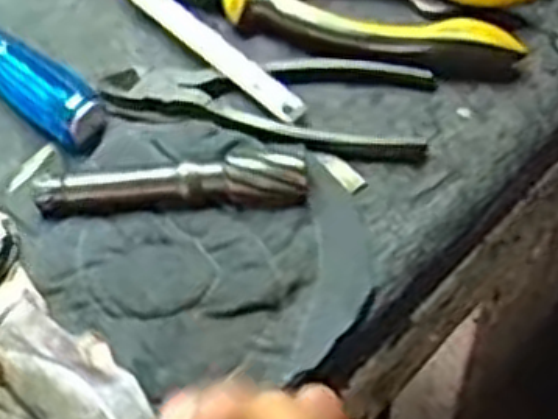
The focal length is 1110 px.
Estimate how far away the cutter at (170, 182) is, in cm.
47.1
